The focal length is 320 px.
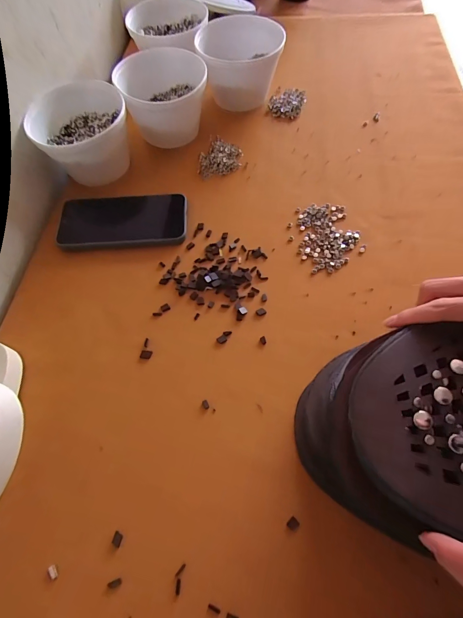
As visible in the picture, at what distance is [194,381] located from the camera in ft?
1.059

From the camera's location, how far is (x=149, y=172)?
18.10 inches

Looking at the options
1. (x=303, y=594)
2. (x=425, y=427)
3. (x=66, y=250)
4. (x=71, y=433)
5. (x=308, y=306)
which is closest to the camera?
(x=425, y=427)

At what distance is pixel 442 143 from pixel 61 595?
0.667 meters

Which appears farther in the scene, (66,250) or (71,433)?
(66,250)

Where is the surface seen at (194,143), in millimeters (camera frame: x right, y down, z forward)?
(-55, -248, 479)

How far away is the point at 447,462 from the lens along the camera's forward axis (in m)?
0.211

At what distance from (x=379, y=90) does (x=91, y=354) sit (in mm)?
585

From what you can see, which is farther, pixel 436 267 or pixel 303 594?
pixel 436 267

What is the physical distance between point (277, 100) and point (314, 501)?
1.810ft

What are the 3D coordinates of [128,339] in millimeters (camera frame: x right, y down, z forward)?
(-114, 34, 351)

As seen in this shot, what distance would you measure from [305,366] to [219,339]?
9.4 cm

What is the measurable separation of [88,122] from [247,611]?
0.585 meters

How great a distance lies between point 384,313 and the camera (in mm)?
348

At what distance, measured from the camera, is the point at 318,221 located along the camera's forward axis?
1.333 ft

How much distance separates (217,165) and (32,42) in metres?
0.275

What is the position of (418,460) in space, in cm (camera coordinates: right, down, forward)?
(12.5, 10.2, 21.3)

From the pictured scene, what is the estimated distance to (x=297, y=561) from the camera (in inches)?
10.09

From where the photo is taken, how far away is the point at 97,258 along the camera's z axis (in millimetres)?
400

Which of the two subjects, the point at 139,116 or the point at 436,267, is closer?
the point at 436,267

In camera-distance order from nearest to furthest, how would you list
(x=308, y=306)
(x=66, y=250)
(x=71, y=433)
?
(x=71, y=433)
(x=308, y=306)
(x=66, y=250)

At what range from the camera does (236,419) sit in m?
0.308

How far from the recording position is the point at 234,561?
0.258 m
